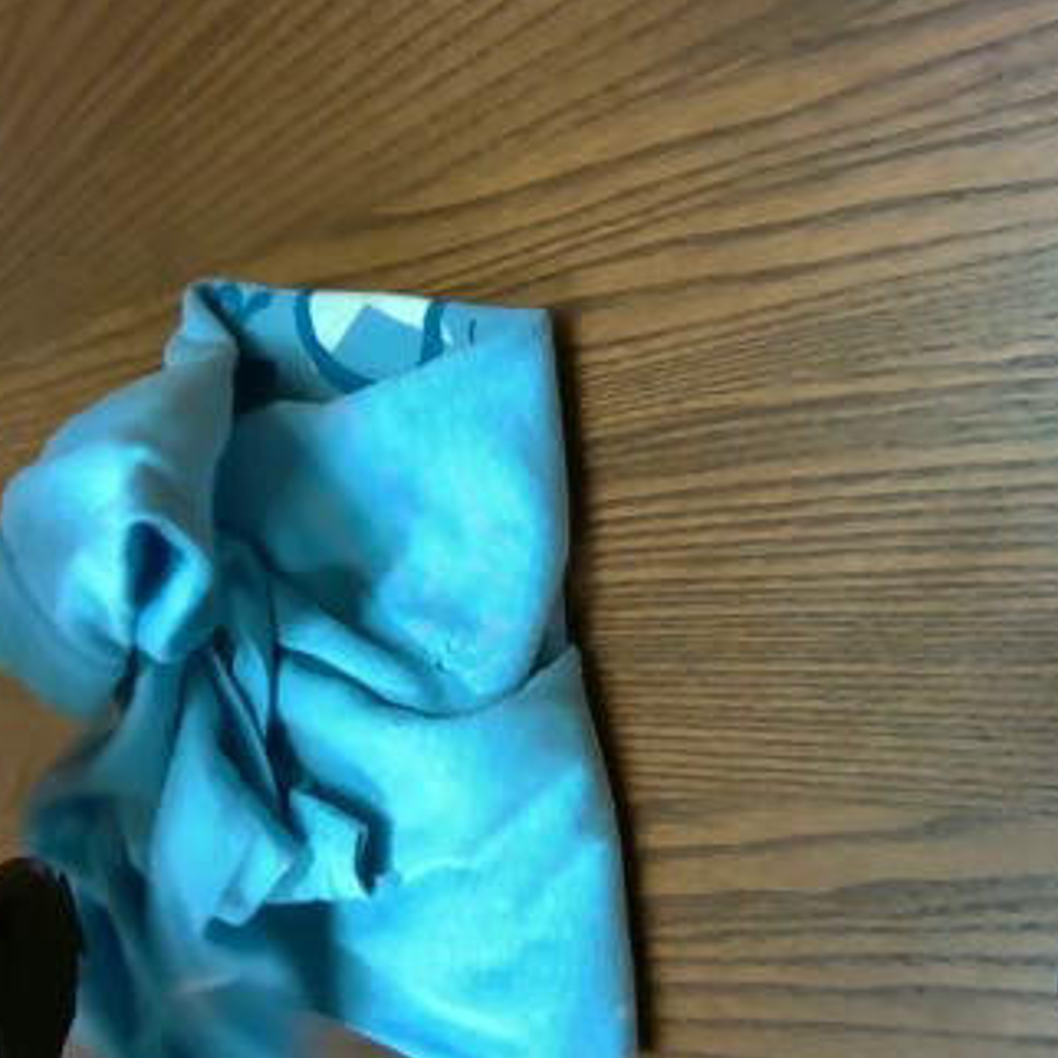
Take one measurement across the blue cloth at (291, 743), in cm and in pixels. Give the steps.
True size ≈ 20.7 cm
Opposite edges: (230, 283), (327, 1013)
Apparent size = √((327 − 230)² + (1013 − 283)²) = 736 px
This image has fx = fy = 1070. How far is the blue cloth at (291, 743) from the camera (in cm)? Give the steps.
Distance from the camera = focal length × true size ÷ apparent size = 1070 × 20.7 ÷ 736 = 30.1 cm
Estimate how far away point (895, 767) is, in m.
0.228
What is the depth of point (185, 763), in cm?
27.0
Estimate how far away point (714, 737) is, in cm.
25.3
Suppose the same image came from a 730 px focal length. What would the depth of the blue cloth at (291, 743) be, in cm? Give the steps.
Distance from the camera = focal length × true size ÷ apparent size = 730 × 20.7 ÷ 736 = 20.5 cm
